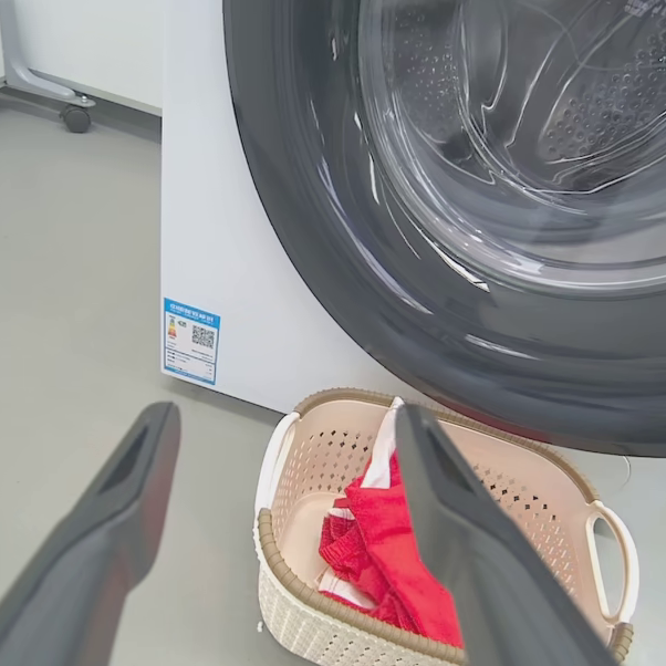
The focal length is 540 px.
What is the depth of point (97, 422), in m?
0.57
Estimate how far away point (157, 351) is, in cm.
66.6
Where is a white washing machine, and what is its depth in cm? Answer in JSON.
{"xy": [219, 220], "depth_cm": 47.9}
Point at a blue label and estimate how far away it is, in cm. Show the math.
Location: (188, 342)
Endpoints: (162, 340), (218, 344)
Apparent size = √((218 − 162)² + (344 − 340)²) = 56 px
Real size ≈ 6.3 cm
Distance = focal length × real size ÷ apparent size = 540 × 6.3 ÷ 56 = 60.8 cm
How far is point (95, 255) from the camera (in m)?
0.77
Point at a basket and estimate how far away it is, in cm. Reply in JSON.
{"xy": [341, 630], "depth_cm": 35.2}
